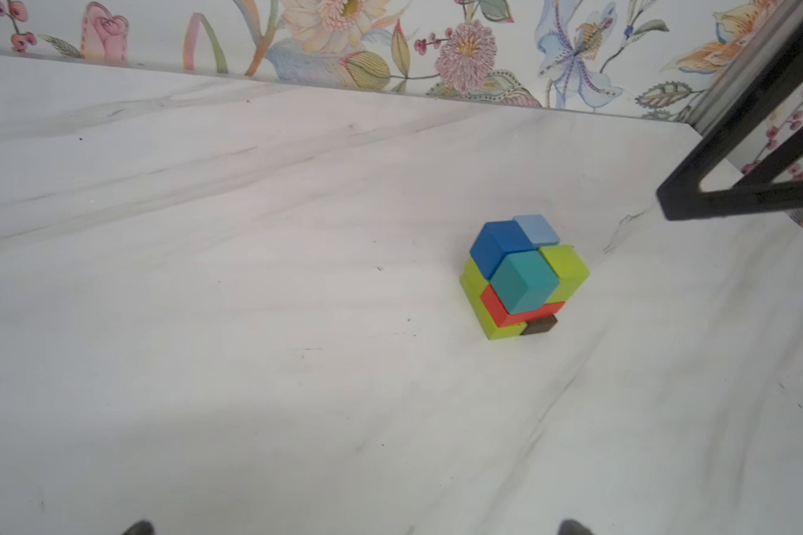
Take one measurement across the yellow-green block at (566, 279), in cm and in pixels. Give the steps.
Actual size ≈ 3.9 cm
Endpoints: (562, 245), (569, 298)
Size in pixels = √((569 - 562)² + (298 - 245)²) = 53 px
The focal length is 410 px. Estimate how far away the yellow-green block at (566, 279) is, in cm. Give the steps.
Distance = focal length · actual size / size in pixels = 410 · 3.9 / 53 = 30.2 cm
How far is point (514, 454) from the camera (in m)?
0.275
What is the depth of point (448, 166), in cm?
45.9
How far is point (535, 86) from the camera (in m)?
0.627
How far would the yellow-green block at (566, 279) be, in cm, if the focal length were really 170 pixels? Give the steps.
Distance = focal length · actual size / size in pixels = 170 · 3.9 / 53 = 12.5 cm
